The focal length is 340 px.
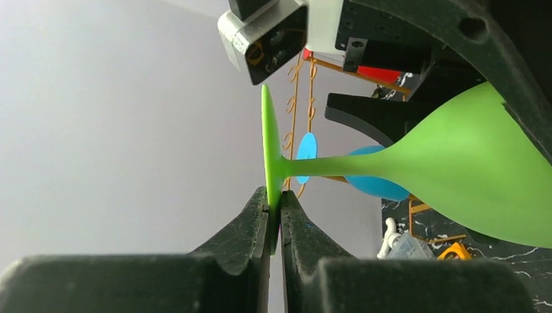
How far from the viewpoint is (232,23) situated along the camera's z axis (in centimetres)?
16.3

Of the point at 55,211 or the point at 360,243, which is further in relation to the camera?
the point at 360,243

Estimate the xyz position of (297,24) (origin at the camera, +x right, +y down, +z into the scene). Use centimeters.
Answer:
(1.1, -6.6, 17.0)

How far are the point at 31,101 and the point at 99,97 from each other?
121mm

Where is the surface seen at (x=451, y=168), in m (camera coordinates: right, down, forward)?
(0.072, 0.005, 0.137)

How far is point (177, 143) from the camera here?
0.748 metres

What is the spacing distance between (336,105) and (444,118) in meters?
0.075

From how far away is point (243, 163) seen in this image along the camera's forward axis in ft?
2.579

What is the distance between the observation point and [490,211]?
13.6 cm

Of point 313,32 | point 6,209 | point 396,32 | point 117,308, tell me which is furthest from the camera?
point 6,209

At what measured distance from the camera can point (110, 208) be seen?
0.657 m

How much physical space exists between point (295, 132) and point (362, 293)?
0.839 m

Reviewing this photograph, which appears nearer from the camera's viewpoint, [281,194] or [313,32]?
[281,194]

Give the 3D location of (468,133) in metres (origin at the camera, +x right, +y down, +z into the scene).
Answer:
(0.077, -0.009, 0.134)

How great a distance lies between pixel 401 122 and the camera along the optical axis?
19.7 cm

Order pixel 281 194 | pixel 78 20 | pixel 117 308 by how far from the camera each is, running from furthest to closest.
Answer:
pixel 78 20
pixel 281 194
pixel 117 308

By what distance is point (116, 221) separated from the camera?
0.653m

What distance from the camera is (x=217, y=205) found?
729 millimetres

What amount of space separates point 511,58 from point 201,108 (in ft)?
2.445

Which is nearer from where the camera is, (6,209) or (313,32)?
(313,32)

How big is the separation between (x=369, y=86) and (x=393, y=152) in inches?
36.30

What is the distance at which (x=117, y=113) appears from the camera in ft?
2.380

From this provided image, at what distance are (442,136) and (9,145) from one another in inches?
29.71
